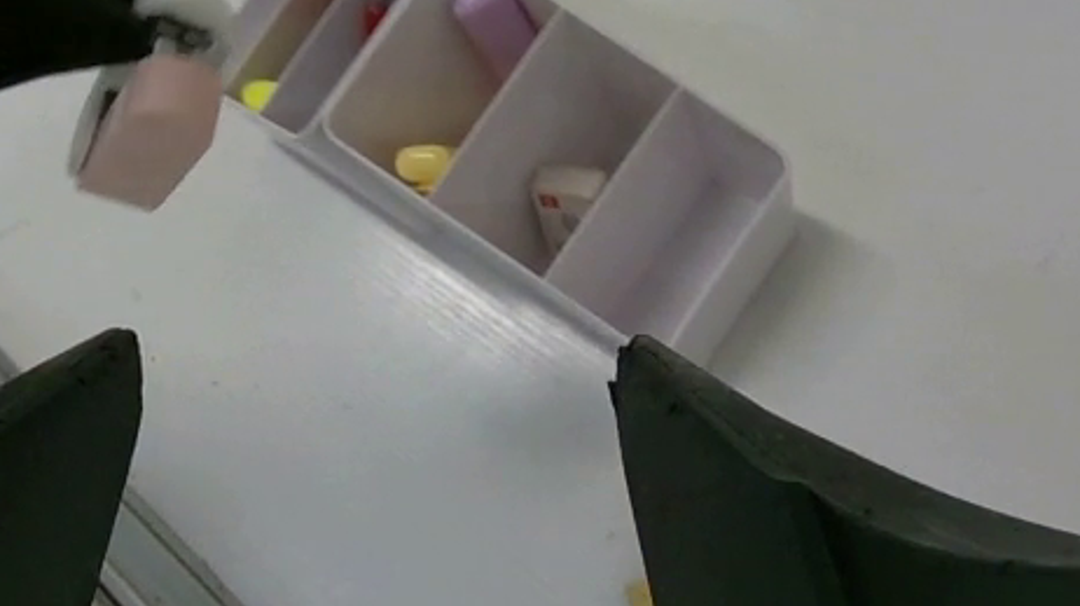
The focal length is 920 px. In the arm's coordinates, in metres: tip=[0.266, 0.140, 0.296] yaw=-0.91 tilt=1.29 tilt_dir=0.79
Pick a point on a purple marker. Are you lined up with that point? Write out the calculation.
Purple marker: at (496, 24)
Going straight down, the gripper lands at: (666, 515)
Error right in the picture ≈ -0.031 m
Error up in the picture ≈ 0.182 m
Picture right, in the arm's axes = (cos(yaw), sin(yaw)) = (cos(-0.91), sin(-0.91)) = (0.614, -0.790)
Picture up, in the arm's axes = (-sin(yaw), cos(yaw)) = (0.790, 0.614)
Move = error right · picture right + error up · picture up = -0.031 · (0.614, -0.790) + 0.182 · (0.790, 0.614) = (0.125, 0.136) m
Goal = tip + move = (0.266, 0.140) + (0.125, 0.136) = (0.391, 0.276) m
Length of the move = √(0.125² + 0.136²) = 0.185 m
Lined up (within 0.02 m)? 0.185 ≥ 0.02, so no
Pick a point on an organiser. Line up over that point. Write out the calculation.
Organiser: at (688, 223)
Going straight down, the gripper lands at: (666, 515)
Error right in the picture ≈ 0.023 m
Error up in the picture ≈ 0.128 m
Picture right, in the arm's axes = (cos(yaw), sin(yaw)) = (cos(-0.91), sin(-0.91)) = (0.614, -0.790)
Picture up, in the arm's axes = (-sin(yaw), cos(yaw)) = (0.790, 0.614)
Move = error right · picture right + error up · picture up = 0.023 · (0.614, -0.790) + 0.128 · (0.790, 0.614) = (0.115, 0.060) m
Goal = tip + move = (0.266, 0.140) + (0.115, 0.060) = (0.381, 0.200) m
Length of the move = √(0.115² + 0.060²) = 0.130 m
Already lined up (within 0.02 m)? 0.130 ≥ 0.02, so no
